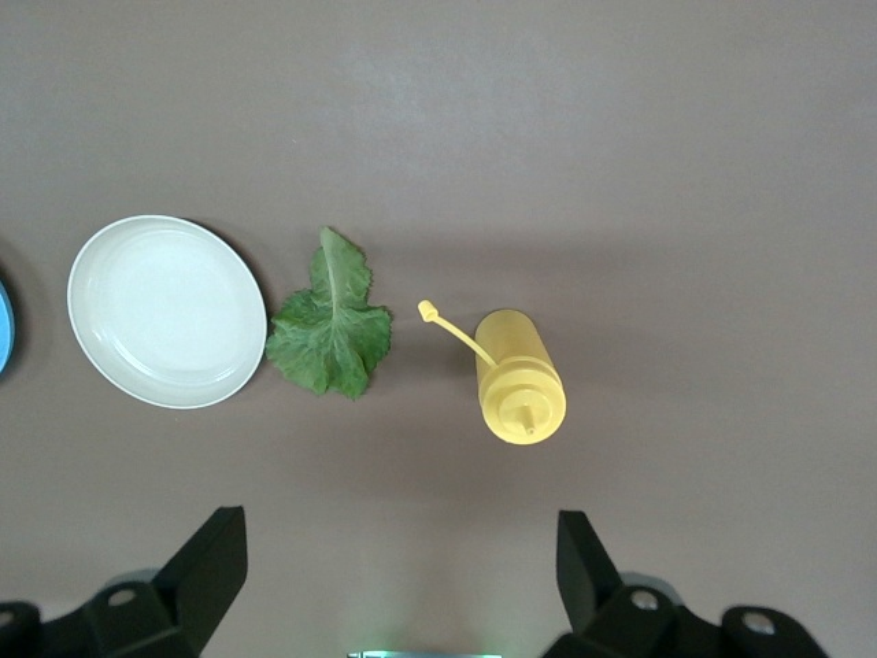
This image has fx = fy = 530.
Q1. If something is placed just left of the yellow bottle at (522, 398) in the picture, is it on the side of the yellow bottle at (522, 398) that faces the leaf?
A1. yes

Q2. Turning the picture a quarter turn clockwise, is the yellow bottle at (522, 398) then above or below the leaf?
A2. below

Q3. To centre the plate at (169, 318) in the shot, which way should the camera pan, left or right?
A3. left

